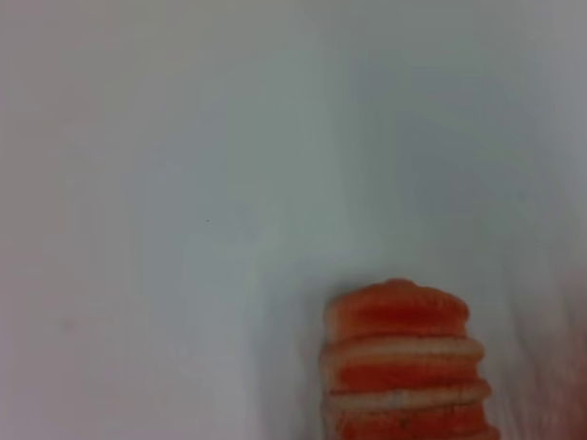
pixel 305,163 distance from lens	0.25 metres
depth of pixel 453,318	0.21 metres
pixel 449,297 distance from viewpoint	0.21 metres
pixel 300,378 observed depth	0.22 metres
